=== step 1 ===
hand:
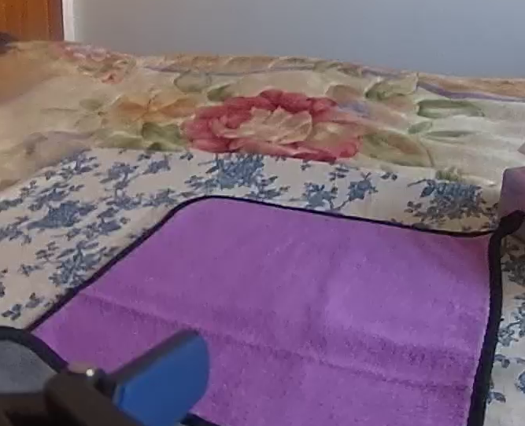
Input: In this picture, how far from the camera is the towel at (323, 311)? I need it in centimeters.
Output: 36.9
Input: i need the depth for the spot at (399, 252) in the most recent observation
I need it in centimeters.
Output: 43.7
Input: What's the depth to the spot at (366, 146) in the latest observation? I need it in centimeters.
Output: 71.2
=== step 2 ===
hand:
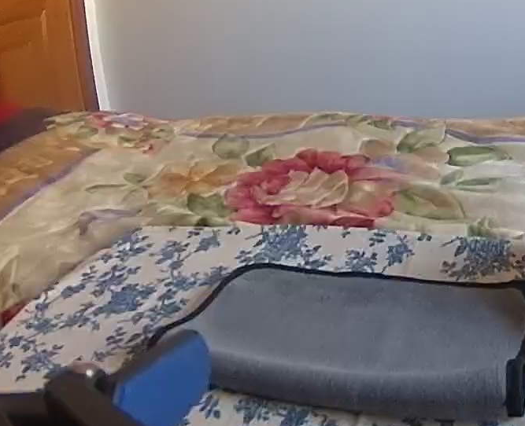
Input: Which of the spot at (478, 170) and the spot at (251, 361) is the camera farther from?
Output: spot at (478, 170)
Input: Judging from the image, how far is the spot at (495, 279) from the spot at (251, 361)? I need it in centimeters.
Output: 24.9
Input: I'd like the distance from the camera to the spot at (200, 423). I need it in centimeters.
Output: 39.6
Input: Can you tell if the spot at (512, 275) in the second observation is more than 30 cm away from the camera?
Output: Yes
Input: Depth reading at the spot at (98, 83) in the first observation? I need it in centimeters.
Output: 94.0
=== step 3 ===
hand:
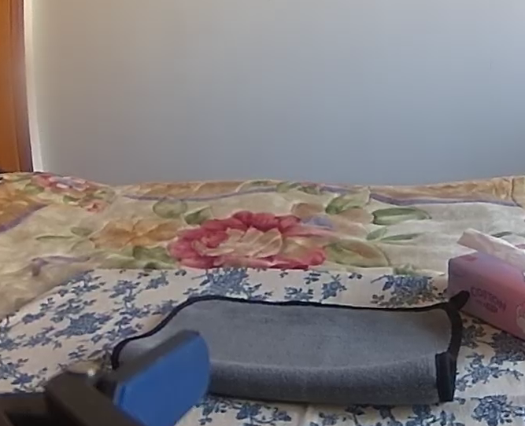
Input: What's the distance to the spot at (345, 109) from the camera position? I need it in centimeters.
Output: 177.1
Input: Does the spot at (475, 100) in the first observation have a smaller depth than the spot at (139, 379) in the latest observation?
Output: No
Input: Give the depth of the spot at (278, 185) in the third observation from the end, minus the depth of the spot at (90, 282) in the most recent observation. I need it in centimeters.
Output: -16.1
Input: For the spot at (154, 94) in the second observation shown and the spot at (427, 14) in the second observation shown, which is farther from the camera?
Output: spot at (154, 94) in the second observation shown
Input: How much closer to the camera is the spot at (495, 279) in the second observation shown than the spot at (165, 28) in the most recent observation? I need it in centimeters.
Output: 134.9
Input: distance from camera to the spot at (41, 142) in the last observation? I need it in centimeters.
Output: 213.4
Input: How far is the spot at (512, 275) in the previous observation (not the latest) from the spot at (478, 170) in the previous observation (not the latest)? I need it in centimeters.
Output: 31.3
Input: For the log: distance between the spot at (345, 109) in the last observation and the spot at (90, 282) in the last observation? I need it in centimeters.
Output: 121.8
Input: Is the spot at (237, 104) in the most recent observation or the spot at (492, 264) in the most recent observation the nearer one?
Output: spot at (492, 264) in the most recent observation
